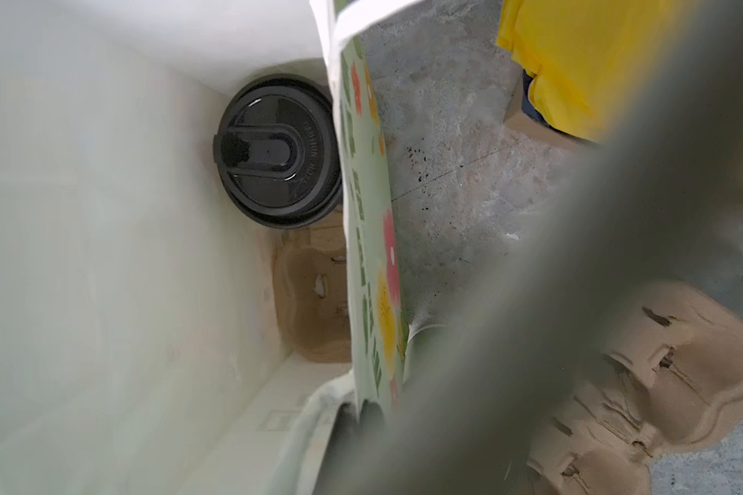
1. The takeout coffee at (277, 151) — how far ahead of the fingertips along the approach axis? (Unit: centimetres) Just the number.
13.9
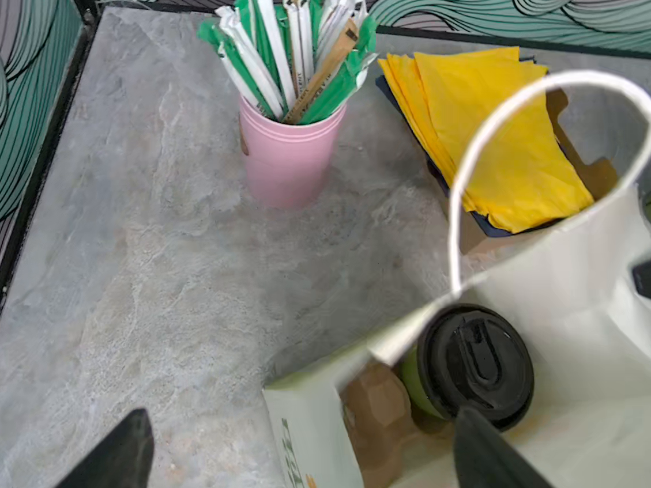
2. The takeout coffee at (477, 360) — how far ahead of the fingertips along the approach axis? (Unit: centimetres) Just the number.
14.3
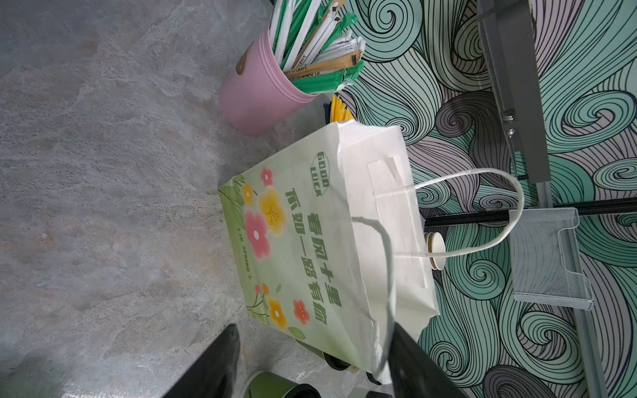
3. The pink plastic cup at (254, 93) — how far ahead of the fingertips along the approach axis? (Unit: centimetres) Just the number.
30.2
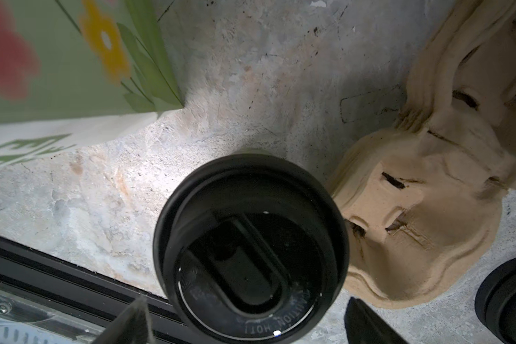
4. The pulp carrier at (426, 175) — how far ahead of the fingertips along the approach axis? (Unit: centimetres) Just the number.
7.4
